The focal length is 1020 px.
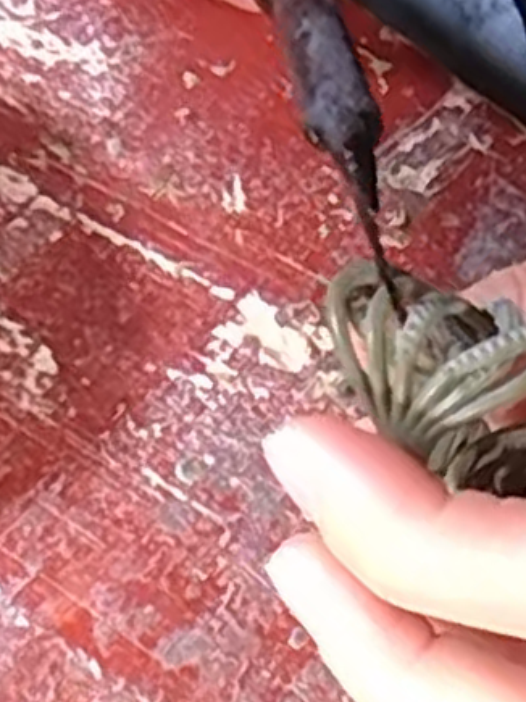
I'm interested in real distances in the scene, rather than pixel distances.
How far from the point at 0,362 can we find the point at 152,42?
0.073 m

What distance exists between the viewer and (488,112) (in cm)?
20.0

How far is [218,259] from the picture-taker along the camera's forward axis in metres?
0.187

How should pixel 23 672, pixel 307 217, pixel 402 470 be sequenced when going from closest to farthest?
1. pixel 402 470
2. pixel 23 672
3. pixel 307 217

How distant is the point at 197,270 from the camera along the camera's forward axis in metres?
0.186

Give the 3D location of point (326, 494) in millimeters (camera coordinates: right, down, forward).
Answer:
(7, 16, 112)

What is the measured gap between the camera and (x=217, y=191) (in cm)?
19.2

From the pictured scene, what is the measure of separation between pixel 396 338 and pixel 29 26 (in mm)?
124

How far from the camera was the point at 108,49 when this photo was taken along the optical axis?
20.4 cm

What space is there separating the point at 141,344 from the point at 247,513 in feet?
0.117

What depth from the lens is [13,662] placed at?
16.0 cm

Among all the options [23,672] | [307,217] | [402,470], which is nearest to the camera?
[402,470]

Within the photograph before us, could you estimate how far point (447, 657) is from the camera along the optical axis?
122 mm

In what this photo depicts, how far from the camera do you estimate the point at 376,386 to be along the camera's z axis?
12.0 centimetres

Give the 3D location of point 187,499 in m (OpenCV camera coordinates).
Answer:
(-0.012, 0.025, 0.170)

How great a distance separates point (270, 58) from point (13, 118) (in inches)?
2.04

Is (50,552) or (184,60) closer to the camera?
(50,552)

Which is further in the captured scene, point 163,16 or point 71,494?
point 163,16

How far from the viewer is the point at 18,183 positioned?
0.632 ft

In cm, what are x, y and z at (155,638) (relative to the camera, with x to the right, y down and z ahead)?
(-1.7, 4.5, 16.1)

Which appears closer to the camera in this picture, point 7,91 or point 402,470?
point 402,470
